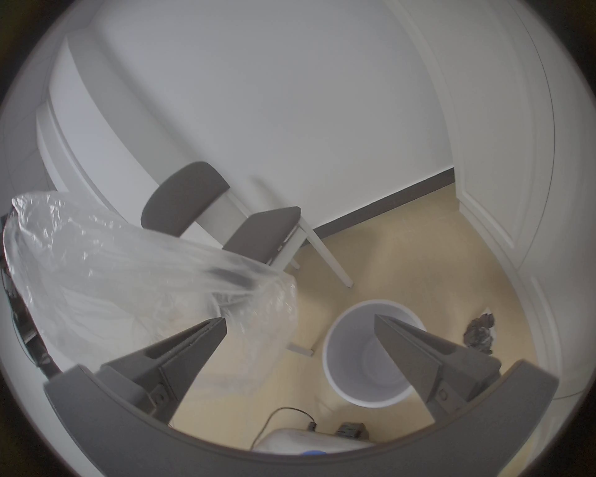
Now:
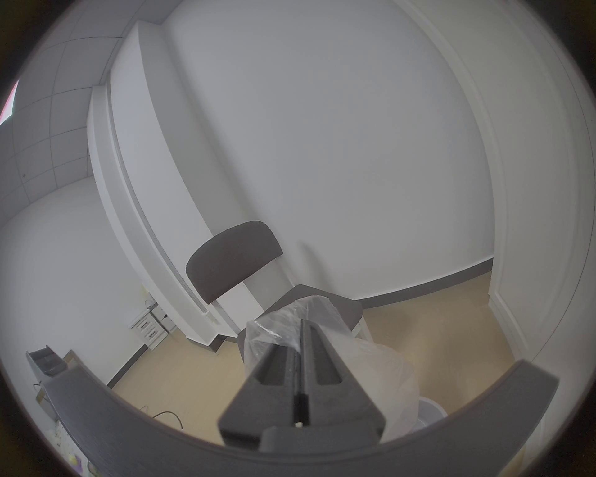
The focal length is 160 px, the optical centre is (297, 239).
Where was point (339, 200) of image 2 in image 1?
[275, 124]
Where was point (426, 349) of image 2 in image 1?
[396, 261]
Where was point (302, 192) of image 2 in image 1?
[238, 126]
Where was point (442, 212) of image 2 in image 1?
[387, 117]
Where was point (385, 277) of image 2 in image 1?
[343, 196]
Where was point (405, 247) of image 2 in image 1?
[355, 160]
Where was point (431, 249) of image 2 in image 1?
[385, 159]
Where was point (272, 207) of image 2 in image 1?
[215, 150]
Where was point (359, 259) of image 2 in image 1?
[311, 181]
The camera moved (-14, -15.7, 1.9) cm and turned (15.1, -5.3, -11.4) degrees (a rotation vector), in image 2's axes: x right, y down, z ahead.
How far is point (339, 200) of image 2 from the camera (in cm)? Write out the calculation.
In image 1: (275, 124)
Lens distortion: too large to triangulate
Estimated depth ≈ 70.4 cm
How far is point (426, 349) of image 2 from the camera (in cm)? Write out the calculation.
In image 1: (396, 261)
Lens distortion: too large to triangulate
Estimated depth ≈ 49.7 cm
